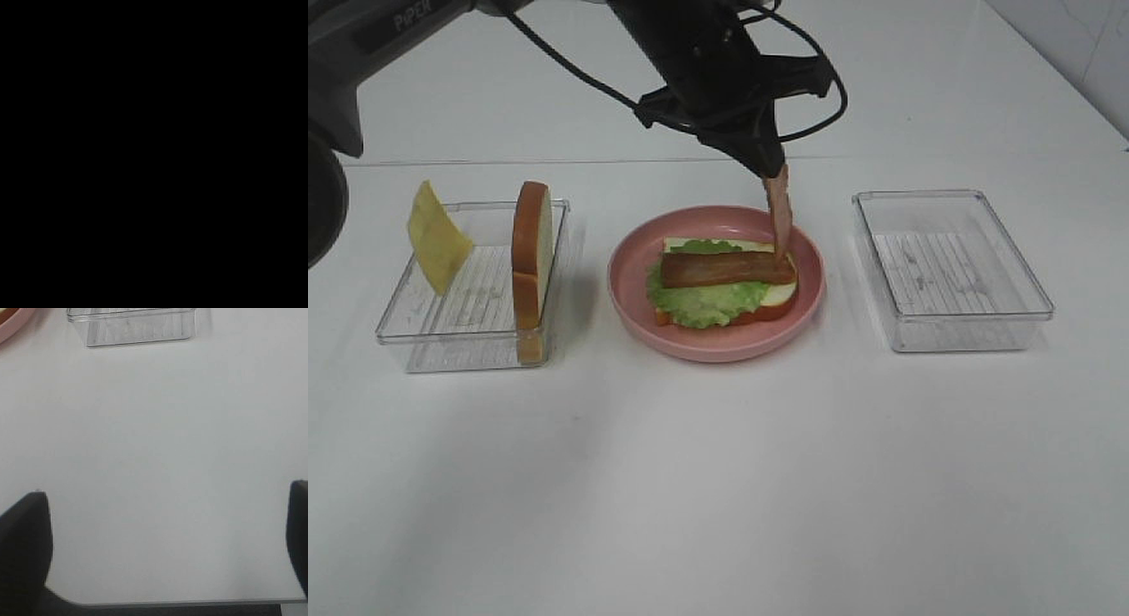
[request] How deep is the plate at <21, 315> relative to the fingertips, in the gripper's pointing direction?
[reply] 15.5 inches.
[request] In this picture, the plate at <21, 315> is left of the gripper or right?
[reply] Looks like left.
